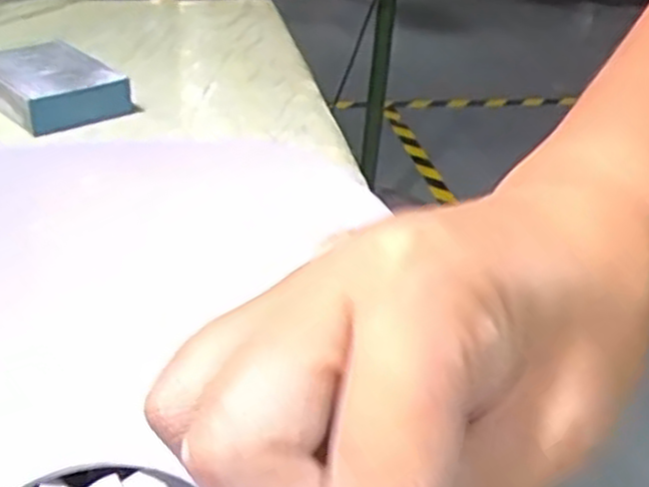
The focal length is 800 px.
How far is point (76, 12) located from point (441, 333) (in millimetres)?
653

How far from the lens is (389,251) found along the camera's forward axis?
14.2 centimetres

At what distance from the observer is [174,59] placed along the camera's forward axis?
616mm

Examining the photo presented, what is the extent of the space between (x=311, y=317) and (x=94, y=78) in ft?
1.315

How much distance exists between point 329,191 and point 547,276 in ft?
1.063

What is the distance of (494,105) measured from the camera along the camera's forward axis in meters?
2.166

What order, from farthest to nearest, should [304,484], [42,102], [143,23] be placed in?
[143,23]
[42,102]
[304,484]

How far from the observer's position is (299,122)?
524mm

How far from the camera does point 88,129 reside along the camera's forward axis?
0.507m

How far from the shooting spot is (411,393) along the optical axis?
0.434ft

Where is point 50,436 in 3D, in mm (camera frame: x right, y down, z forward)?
(-125, 88, 360)

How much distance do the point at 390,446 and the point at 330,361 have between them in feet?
0.068

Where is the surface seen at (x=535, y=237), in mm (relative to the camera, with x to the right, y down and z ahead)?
(40, -1, 153)

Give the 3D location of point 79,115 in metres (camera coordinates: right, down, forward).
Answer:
(-0.155, -0.081, 0.500)

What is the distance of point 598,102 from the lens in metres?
0.254

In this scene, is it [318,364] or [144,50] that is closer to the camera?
[318,364]

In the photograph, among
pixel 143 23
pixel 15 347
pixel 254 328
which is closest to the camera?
pixel 254 328

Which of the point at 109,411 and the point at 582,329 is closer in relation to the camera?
the point at 582,329

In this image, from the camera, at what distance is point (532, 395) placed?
0.496 feet

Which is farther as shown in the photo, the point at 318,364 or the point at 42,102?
the point at 42,102

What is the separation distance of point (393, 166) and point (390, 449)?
66.00 inches

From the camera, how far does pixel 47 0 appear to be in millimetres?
688
